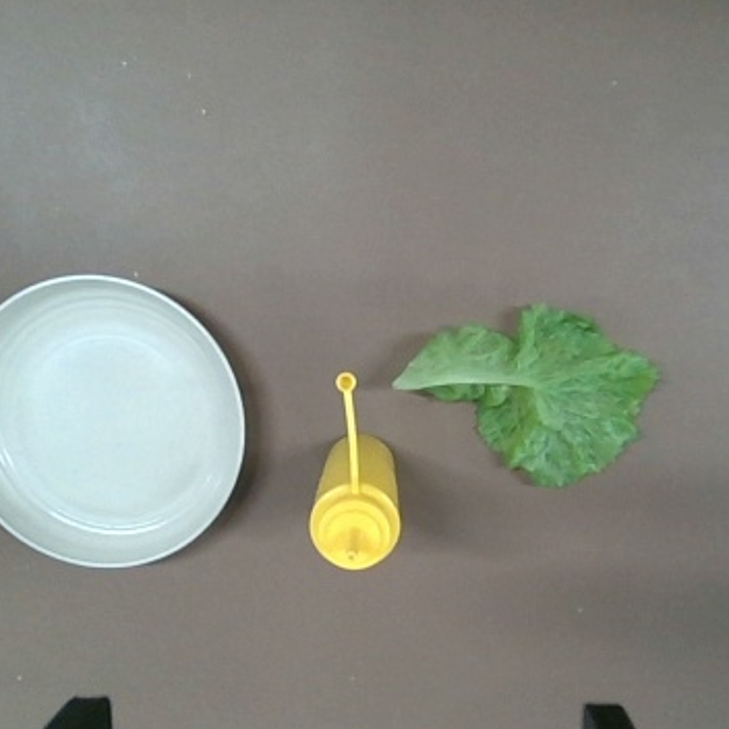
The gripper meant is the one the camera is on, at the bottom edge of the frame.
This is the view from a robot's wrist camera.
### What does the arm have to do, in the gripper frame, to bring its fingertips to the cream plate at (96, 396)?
Left by 19.9 cm, up by 3.8 cm, forward by 39.3 cm

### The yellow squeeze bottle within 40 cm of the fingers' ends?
Yep

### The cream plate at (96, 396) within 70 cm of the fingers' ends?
Yep

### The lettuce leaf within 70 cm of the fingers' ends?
Yep

